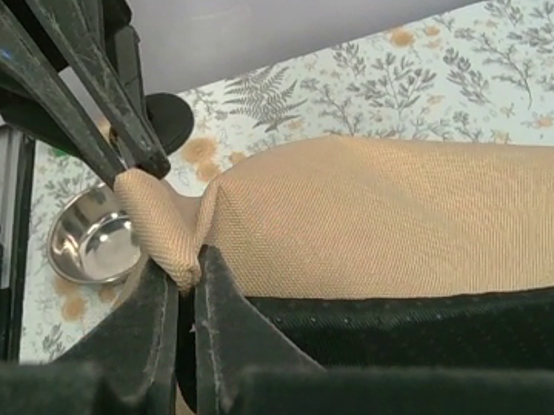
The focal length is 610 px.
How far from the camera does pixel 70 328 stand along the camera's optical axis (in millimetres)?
620

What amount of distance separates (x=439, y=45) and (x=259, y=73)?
229 mm

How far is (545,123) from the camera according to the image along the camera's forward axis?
2.220 feet

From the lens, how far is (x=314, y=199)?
21.3cm

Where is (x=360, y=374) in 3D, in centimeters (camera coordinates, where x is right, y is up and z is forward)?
(0.5, -0.9, 3.5)

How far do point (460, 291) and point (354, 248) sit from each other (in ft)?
0.148

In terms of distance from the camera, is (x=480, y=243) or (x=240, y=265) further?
(x=480, y=243)

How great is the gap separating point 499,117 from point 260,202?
1.841 feet

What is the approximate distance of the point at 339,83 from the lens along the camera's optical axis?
77.1cm

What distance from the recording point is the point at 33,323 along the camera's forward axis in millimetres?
631

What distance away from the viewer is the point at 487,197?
252 mm

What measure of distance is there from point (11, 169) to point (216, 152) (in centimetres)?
29.3

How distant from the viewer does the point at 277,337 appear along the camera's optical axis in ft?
0.298

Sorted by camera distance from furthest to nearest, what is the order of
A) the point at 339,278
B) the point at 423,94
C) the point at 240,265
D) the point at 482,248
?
the point at 423,94 → the point at 482,248 → the point at 339,278 → the point at 240,265

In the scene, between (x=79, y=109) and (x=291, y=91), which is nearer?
(x=79, y=109)

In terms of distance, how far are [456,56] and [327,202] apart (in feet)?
2.004

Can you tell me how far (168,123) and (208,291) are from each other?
0.678 metres

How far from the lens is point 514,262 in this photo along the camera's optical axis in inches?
9.56

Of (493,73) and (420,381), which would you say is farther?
(493,73)

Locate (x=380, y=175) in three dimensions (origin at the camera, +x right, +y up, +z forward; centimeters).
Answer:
(3.9, 1.2, 24.0)

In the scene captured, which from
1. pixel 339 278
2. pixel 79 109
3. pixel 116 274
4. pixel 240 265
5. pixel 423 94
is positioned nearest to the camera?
pixel 79 109

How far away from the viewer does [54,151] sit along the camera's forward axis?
79.0cm

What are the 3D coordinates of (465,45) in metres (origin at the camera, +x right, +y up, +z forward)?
(0.230, 0.201, 0.772)
